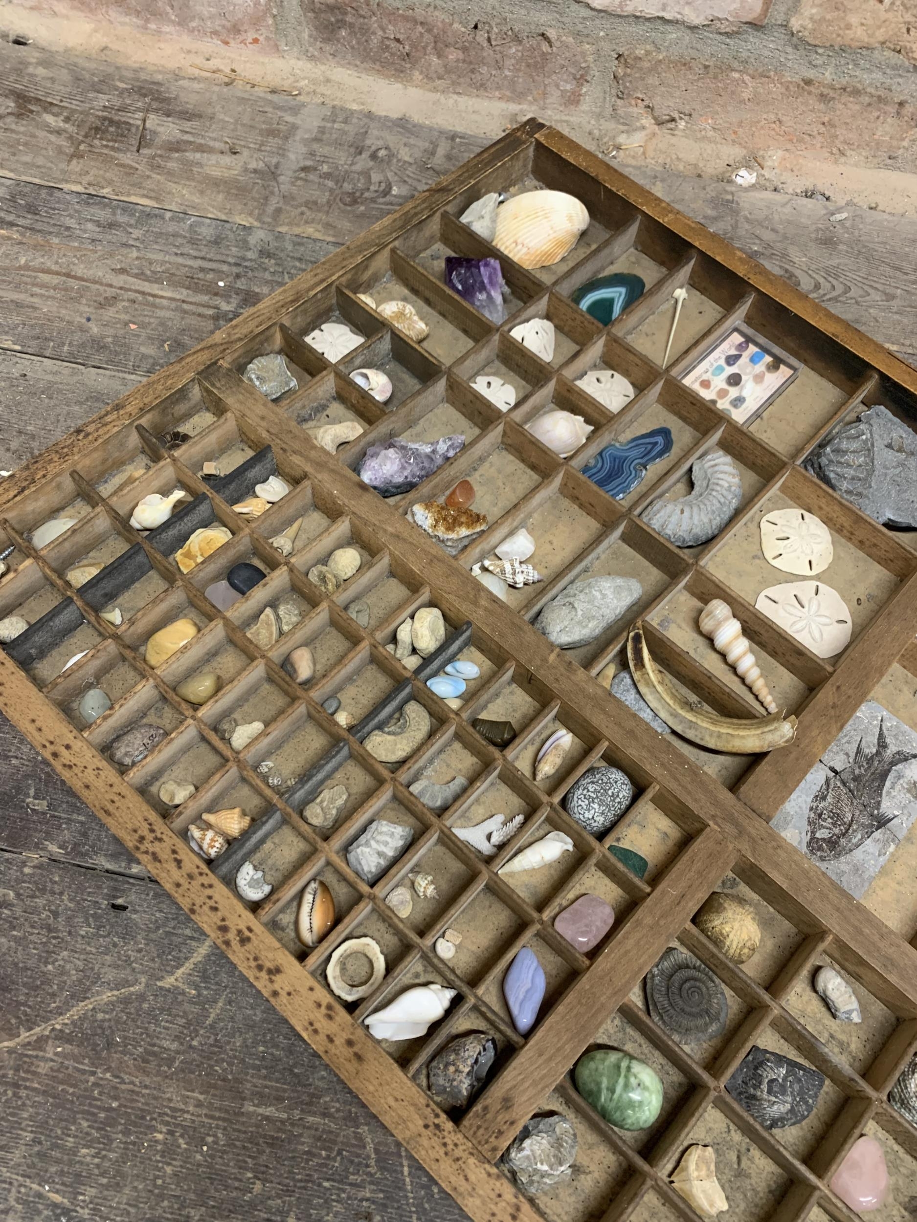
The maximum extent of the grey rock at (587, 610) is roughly 52 millimetres.
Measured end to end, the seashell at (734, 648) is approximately 61 millimetres.
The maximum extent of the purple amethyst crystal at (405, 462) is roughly 55 millimetres.
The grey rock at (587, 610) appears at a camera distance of 650 millimetres.
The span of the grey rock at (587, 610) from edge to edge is 28 millimetres.
